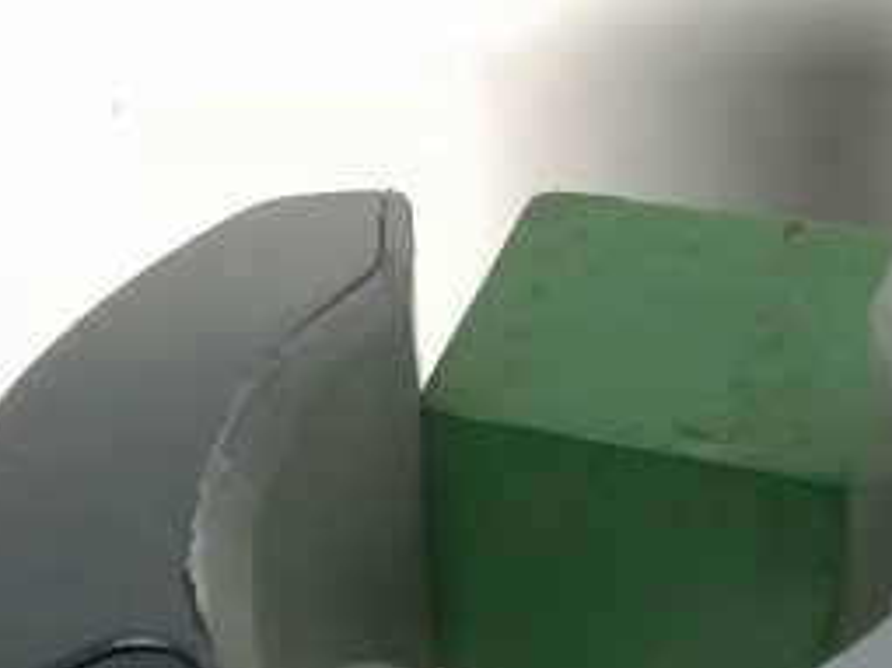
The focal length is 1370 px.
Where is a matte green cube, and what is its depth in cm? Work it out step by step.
Location: (641, 410)
Endpoints: (423, 427), (845, 493)
Apparent size = sqrt((845 - 423)**2 + (493 - 427)**2) = 427 px
Physical size ~ 3.4 cm
Distance = focal length * physical size / apparent size = 1370 * 3.4 / 427 = 10.9 cm
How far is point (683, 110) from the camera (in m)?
0.261
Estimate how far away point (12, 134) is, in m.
0.296
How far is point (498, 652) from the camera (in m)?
0.127
